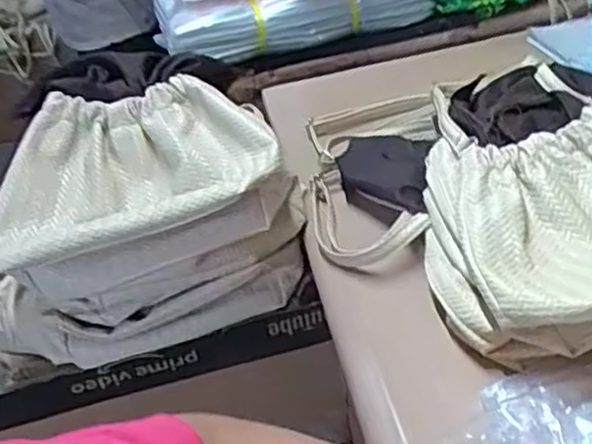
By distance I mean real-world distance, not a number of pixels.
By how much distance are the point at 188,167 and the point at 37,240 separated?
0.562 feet

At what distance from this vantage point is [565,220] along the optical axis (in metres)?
0.622

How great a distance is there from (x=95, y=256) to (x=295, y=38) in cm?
75.4

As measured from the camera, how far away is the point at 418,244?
724mm

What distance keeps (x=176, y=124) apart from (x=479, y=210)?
0.348 meters

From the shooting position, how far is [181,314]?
84.8cm

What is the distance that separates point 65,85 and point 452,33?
85.4 cm

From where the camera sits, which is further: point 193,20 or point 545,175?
point 193,20

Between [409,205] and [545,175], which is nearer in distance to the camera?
[545,175]

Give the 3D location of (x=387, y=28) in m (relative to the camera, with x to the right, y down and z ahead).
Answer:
(0.180, -0.378, 1.397)

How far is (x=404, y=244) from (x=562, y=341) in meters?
0.214

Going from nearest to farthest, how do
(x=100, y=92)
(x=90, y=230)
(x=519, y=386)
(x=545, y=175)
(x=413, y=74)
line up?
(x=519, y=386), (x=545, y=175), (x=90, y=230), (x=100, y=92), (x=413, y=74)

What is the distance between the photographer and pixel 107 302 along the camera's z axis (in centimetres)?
80.7

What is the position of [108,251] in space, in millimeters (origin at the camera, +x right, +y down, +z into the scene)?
(-189, 30, 732)

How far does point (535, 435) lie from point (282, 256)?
0.391 m

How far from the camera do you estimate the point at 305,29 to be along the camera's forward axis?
134.6 centimetres

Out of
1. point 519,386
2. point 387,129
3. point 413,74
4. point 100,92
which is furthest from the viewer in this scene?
point 413,74

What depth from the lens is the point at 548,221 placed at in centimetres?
62.2

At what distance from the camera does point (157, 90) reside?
2.692ft

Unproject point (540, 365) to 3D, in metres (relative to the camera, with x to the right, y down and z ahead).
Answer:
(0.206, 0.121, 0.594)

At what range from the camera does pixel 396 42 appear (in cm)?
142.0

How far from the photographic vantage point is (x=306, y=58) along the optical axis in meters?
1.366

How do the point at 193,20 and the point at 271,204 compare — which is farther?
the point at 193,20
